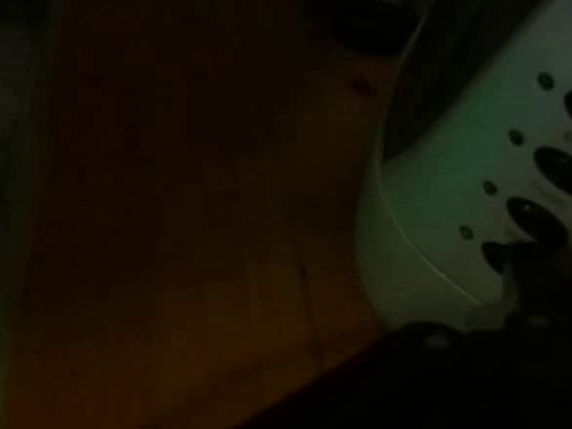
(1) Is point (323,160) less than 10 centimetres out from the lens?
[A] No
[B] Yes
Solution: A
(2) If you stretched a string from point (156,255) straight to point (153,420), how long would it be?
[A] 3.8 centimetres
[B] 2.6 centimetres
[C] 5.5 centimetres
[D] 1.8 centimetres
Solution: C
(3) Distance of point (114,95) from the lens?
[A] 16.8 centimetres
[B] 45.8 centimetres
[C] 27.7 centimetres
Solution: C
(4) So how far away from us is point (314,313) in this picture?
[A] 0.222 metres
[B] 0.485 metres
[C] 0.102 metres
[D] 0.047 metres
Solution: A
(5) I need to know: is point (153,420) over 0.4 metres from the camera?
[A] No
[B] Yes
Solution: A
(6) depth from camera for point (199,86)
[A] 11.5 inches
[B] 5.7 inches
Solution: A
